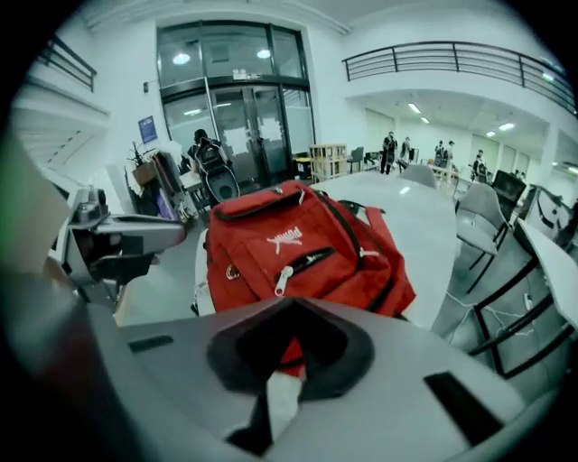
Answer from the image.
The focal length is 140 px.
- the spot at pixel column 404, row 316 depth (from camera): 15.7 centimeters
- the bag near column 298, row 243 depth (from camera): 24.2 centimeters
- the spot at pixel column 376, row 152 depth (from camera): 426.4 centimeters
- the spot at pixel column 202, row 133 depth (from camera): 118.7 centimeters
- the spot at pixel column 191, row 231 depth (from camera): 208.0 centimeters
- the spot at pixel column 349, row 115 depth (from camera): 315.2 centimeters
